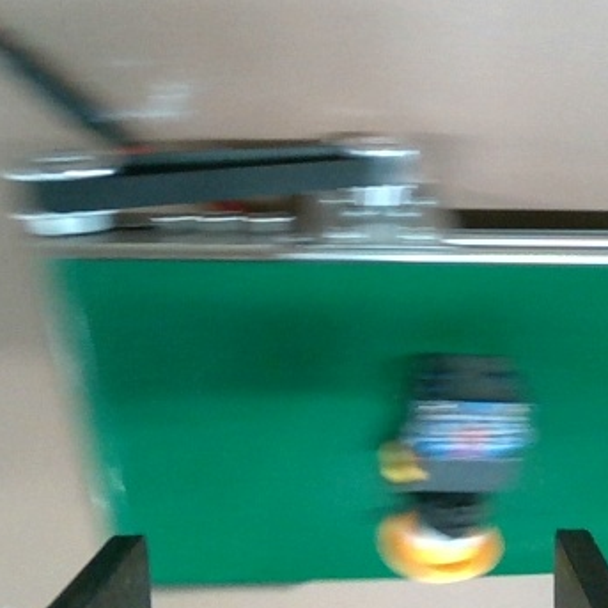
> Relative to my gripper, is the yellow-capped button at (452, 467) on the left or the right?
Right.
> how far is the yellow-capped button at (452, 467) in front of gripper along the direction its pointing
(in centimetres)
6.7 centimeters.
